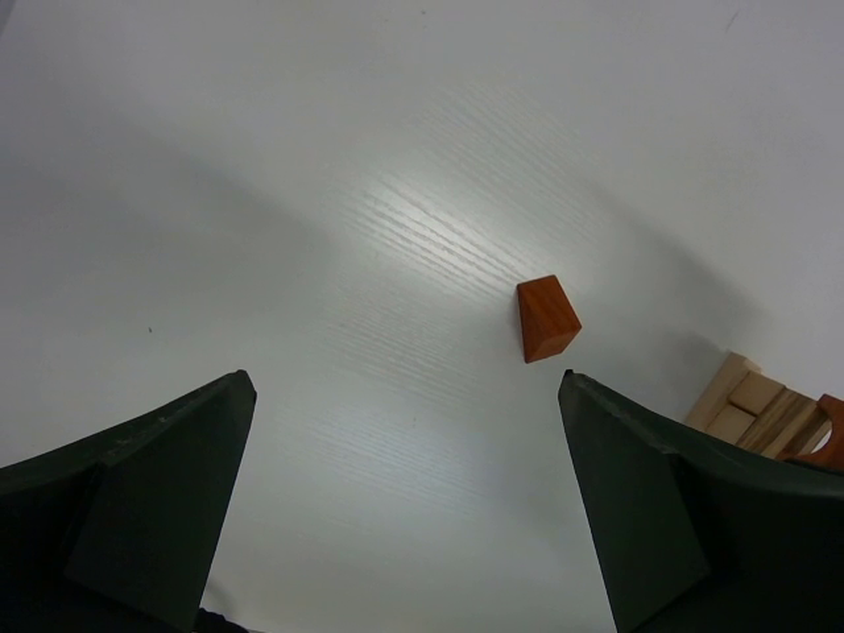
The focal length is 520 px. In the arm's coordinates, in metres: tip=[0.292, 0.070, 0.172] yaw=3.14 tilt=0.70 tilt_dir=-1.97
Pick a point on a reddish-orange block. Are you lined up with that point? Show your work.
Reddish-orange block: at (551, 326)
Going straight down, the gripper lands at: (327, 285)
Error right in the picture ~ 0.139 m
Error up in the picture ~ -0.032 m
Picture right, in the arm's axes = (cos(yaw), sin(yaw)) = (cos(3.14), sin(3.14)) = (-1.000, 0.002)
Picture up, in the arm's axes = (-sin(yaw), cos(yaw)) = (-0.002, -1.000)
Move = error right * picture right + error up * picture up = 0.139 * (-1.000, 0.002) + (-0.032) * (-0.002, -1.000) = (-0.139, 0.032) m
Goal = tip + move = (0.292, 0.070) + (-0.139, 0.032) = (0.153, 0.102) m
Length of the move = sqrt((-0.139)**2 + 0.032**2) = 0.143 m
Lined up (within 0.02 m)? 0.143 >= 0.02, so no
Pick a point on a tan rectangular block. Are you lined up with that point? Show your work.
Tan rectangular block: at (731, 422)
Going straight down, the gripper lands at: (327, 285)
Error right in the picture ~ 0.304 m
Error up in the picture ~ -0.126 m
Picture right, in the arm's axes = (cos(yaw), sin(yaw)) = (cos(3.14), sin(3.14)) = (-1.000, 0.002)
Picture up, in the arm's axes = (-sin(yaw), cos(yaw)) = (-0.002, -1.000)
Move = error right * picture right + error up * picture up = 0.304 * (-1.000, 0.002) + (-0.126) * (-0.002, -1.000) = (-0.304, 0.127) m
Goal = tip + move = (0.292, 0.070) + (-0.304, 0.127) = (-0.012, 0.197) m
Length of the move = sqrt((-0.304)**2 + 0.127**2) = 0.329 m
Lined up (within 0.02 m)? 0.329 >= 0.02, so no
